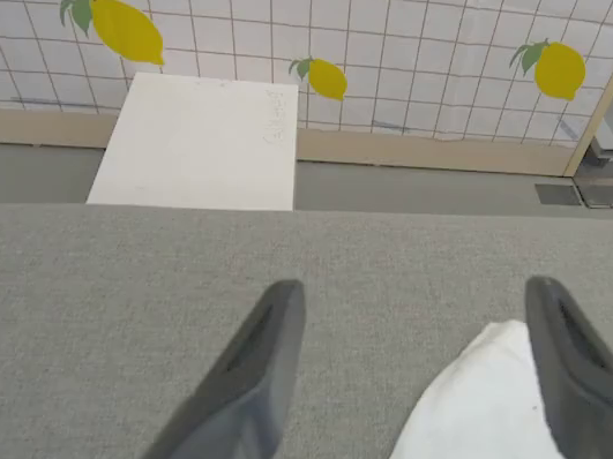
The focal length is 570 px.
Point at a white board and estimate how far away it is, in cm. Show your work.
Position in the image: (201, 148)
Edge pixels: (111, 138), (295, 146)
Apparent size = √((295 − 111)² + (146 − 138)²) = 184 px
True size ≈ 19.4 cm
Distance = focal length × true size ÷ apparent size = 570 × 19.4 ÷ 184 = 60.1 cm
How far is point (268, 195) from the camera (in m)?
0.59
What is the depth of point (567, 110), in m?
0.77
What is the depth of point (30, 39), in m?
0.63
